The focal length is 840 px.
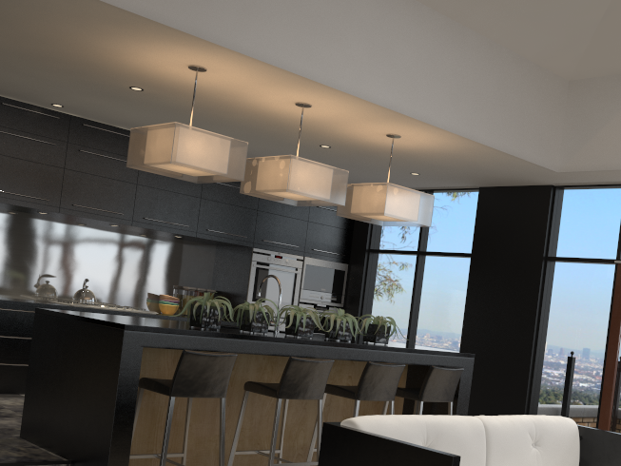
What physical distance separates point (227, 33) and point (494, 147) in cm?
262

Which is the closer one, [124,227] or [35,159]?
[35,159]

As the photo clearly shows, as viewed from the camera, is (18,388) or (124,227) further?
(124,227)

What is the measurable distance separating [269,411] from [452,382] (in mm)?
1431

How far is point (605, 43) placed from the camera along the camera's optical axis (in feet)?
22.2

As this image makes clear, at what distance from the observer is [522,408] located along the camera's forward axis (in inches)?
309

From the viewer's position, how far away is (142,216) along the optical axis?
8.23 meters

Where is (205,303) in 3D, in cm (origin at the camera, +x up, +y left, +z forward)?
(-45, 66, 533)

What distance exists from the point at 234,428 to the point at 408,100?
2.65 m

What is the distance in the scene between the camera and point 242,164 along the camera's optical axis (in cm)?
553

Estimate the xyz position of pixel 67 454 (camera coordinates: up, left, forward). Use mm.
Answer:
(-1303, 1427, 4961)

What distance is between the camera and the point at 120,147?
808 centimetres

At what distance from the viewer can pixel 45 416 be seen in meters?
5.25

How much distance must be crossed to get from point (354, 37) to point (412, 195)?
1390 mm

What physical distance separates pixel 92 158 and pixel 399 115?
3.16 m

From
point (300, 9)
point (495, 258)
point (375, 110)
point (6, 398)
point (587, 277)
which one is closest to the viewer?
point (300, 9)

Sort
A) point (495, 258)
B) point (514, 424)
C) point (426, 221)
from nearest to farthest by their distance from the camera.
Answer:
1. point (514, 424)
2. point (426, 221)
3. point (495, 258)

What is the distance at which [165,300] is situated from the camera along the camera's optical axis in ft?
29.4

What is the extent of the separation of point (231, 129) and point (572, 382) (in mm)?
3870

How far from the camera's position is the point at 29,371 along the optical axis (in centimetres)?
551

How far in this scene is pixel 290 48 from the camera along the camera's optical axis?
541 cm

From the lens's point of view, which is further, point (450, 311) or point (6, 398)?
point (450, 311)

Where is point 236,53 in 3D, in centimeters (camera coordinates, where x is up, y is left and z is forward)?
(106, 44, 519)
